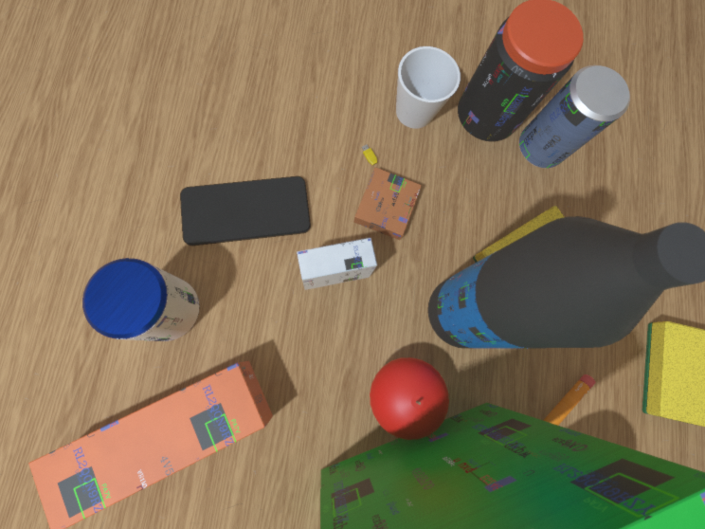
closest to cam between the surface at x=425, y=446 and the sponge at x=683, y=373?
Options: the sponge at x=683, y=373 | the surface at x=425, y=446
Answer: the surface at x=425, y=446
Which is farther away in this picture, the marker at x=570, y=400 or the box at x=149, y=445?
Options: the box | the marker
Answer: the marker
Range to the surface at x=659, y=282?
Options: 11.3cm | 20.1cm
Answer: 20.1cm
Which is closer to where the photo was taken from, the surface at x=605, y=209 or the surface at x=483, y=77?
Options: the surface at x=605, y=209 | the surface at x=483, y=77
Answer: the surface at x=483, y=77
What's the distance from my viewpoint to the surface at x=288, y=244?
Options: 20.7cm | 49.9cm | 32.2cm | 13.3cm
Answer: 49.9cm
What's the distance to the surface at x=495, y=108 from the camera position?
Options: 23.5cm | 47.8cm | 11.6cm | 5.7cm
Answer: 47.8cm
